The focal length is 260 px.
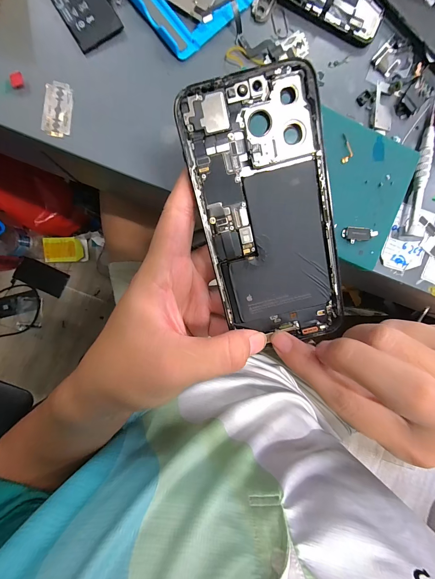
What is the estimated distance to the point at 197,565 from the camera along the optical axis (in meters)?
0.16

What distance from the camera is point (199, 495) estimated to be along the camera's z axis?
0.20 metres

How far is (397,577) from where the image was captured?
0.19 metres

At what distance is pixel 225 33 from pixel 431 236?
0.25 meters

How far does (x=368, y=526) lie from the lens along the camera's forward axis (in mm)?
222

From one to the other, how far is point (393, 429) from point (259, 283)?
109mm

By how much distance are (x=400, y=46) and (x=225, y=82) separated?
211mm

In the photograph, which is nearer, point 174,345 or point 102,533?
point 174,345

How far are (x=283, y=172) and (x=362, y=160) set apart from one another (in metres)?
0.11

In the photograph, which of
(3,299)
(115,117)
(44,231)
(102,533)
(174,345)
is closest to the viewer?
(174,345)

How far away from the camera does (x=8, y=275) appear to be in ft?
3.03

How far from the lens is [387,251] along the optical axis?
240 millimetres

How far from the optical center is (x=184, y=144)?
5.63 inches

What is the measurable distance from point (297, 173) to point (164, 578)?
9.80 inches

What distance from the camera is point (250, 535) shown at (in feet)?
0.61

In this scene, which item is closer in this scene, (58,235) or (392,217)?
(392,217)

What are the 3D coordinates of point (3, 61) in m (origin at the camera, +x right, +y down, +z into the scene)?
(-0.169, -0.181, 0.207)

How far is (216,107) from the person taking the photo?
0.458 ft

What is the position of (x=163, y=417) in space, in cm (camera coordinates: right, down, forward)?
(-6.0, 14.4, 29.3)

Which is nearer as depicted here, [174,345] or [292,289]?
[174,345]

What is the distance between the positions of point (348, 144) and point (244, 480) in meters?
0.30

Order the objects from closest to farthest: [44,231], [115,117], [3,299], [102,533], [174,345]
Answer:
[174,345], [102,533], [115,117], [44,231], [3,299]

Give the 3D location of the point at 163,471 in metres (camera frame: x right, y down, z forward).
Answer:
(-0.043, 0.145, 0.208)
